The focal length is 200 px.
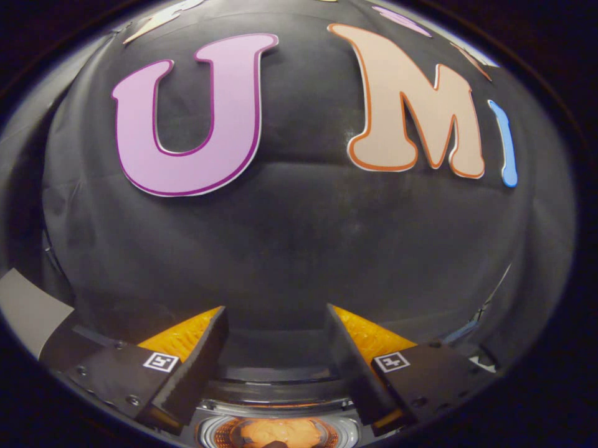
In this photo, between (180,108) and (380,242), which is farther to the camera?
(380,242)

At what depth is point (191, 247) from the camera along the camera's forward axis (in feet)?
0.993

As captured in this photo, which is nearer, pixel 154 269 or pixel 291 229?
pixel 291 229

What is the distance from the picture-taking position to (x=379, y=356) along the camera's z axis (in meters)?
0.069

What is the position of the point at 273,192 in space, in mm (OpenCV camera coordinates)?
(-34, -48, 266)

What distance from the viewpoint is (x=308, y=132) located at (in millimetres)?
230

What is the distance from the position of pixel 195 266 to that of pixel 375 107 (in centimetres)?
39.1

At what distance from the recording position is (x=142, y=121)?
0.208 m

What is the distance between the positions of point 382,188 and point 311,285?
0.213m

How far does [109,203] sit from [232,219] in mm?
269

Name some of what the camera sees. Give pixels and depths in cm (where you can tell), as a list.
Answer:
- grey flat panel (26, 308)
- creased black cloth wall (278, 236): 29.5 cm

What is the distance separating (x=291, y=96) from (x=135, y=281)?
0.502m

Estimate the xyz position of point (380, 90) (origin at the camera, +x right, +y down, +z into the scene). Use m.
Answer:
(0.109, -0.198, 0.192)

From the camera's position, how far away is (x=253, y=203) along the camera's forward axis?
27.3cm

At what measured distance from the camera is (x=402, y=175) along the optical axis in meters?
0.257

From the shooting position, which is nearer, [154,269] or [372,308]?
[154,269]

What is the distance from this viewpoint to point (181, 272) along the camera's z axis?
32.2 cm

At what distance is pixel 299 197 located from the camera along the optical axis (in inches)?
10.61
